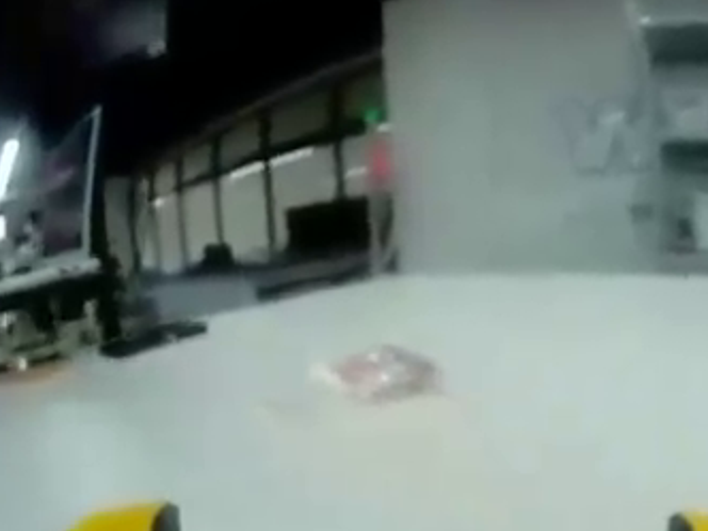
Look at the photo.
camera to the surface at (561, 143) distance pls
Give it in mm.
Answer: 2561 millimetres from the camera.
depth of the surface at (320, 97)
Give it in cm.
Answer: Around 391.1 centimetres.
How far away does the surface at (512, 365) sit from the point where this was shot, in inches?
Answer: I'd say 15.1 inches.
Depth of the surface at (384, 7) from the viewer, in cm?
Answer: Its depth is about 322.5 centimetres.
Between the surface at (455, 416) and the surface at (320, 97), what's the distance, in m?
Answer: ~3.991 metres
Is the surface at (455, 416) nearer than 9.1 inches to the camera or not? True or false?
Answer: False
